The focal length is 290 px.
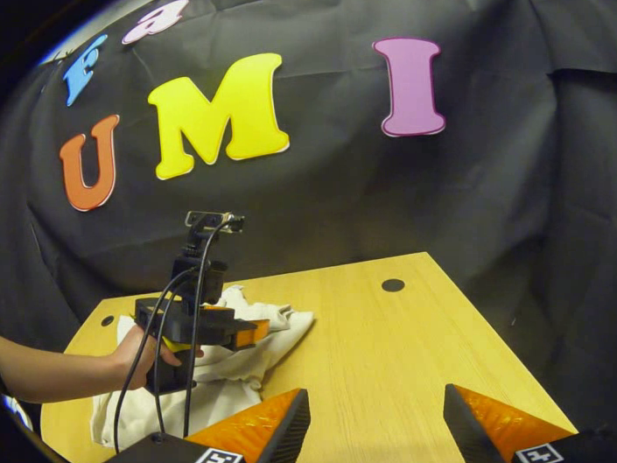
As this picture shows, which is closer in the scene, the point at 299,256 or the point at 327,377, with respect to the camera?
the point at 327,377

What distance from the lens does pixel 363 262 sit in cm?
78.2

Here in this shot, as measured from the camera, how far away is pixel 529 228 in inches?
24.80

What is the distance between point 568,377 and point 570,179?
652 millimetres

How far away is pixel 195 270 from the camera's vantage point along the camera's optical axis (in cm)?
30.5

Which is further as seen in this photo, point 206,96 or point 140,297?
point 140,297

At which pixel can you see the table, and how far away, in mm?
[375, 363], 406 mm

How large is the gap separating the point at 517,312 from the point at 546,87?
33.99 inches

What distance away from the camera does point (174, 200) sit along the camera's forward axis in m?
0.72

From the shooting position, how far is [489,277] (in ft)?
2.37

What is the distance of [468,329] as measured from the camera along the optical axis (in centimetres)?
42.8

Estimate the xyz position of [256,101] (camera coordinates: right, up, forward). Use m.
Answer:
(-0.146, 0.366, 0.626)

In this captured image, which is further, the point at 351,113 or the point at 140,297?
the point at 140,297

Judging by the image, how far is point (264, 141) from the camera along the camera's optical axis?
660 millimetres

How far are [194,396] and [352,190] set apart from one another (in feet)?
2.04

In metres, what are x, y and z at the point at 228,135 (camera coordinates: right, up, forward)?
(-0.210, 0.274, 0.654)

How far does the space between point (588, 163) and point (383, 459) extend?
83.3 centimetres

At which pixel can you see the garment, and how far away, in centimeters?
(226, 372), 40.2 centimeters

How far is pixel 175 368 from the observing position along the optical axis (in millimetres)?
277
